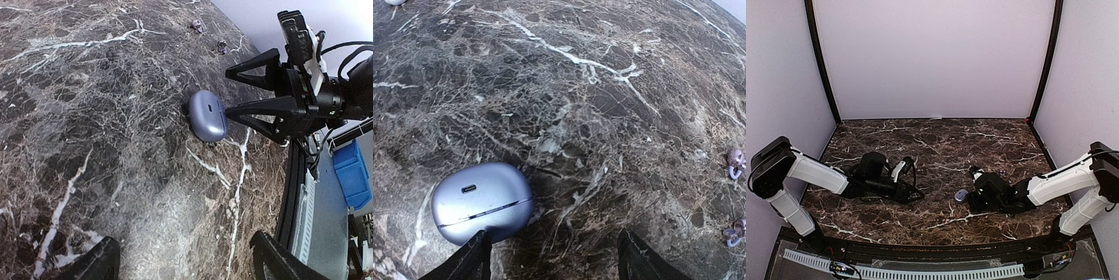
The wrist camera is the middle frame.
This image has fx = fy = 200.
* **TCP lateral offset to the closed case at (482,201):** left: 3.8 cm
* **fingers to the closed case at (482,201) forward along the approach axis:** 1.3 cm
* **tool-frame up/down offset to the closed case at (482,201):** up: 1.5 cm
